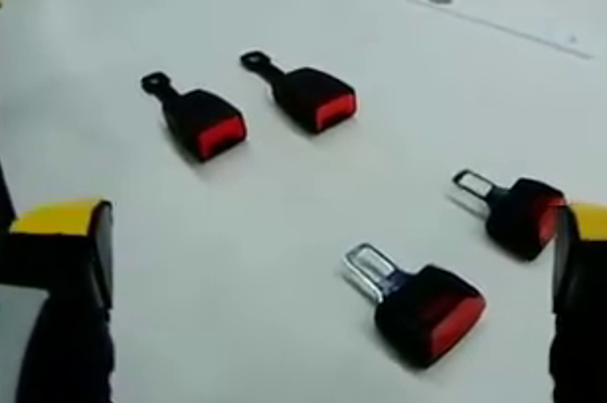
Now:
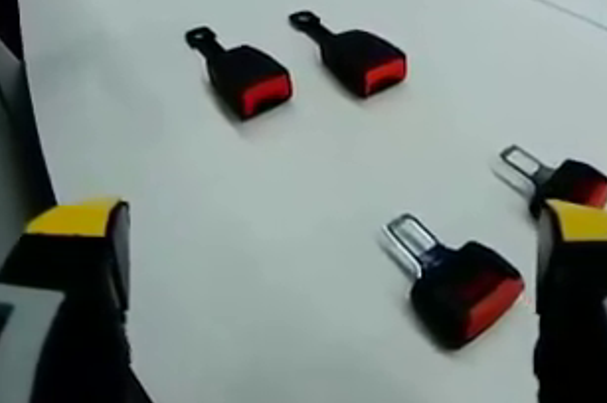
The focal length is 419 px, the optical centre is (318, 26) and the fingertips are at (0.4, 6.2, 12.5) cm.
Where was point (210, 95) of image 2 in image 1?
[168, 139]
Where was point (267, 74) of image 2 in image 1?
[222, 116]
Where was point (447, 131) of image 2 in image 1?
[399, 160]
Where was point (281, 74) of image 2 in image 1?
[235, 115]
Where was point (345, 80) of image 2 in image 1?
[297, 117]
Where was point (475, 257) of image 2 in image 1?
[433, 280]
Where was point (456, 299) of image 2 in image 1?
[416, 321]
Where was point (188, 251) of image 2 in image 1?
[157, 291]
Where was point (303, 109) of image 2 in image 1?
[258, 149]
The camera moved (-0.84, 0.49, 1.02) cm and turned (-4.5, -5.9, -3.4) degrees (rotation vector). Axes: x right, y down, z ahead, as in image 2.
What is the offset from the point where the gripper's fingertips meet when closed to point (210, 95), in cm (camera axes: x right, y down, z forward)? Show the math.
Same point in image 1: (168, 139)
Lens distortion: too large to triangulate
Depth ≈ 34.5 cm
Right of the camera ≈ -9.2 cm
Down from the camera ≈ 5.9 cm
Offset = (right, down, depth) - fingertips = (-9.2, 5.9, 34.5) - (0.4, 6.2, 12.5) = (-9.6, -0.3, 22.0) cm
Between the fingers? no
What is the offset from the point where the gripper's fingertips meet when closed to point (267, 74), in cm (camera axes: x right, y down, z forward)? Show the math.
Same point in image 1: (222, 116)
Lens distortion: small
With the camera's turn undone = (222, 116) rotated by (4.5, 5.9, 3.4) degrees = (263, 76)
Disparity in x = 263 - 267 = -4 px, too small to triangulate
Depth ≈ 32.0 cm
Right of the camera = (x - centre x) * depth / focal length = (267 - 318) * 32.0 / 419 = -3.9 cm
Down from the camera = (y - centre y) * depth / focal length = (74 - 26) * 32.0 / 419 = 3.7 cm
Offset = (right, down, depth) - fingertips = (-3.9, 3.7, 32.0) - (0.4, 6.2, 12.5) = (-4.3, -2.5, 19.5) cm
Between the fingers? no
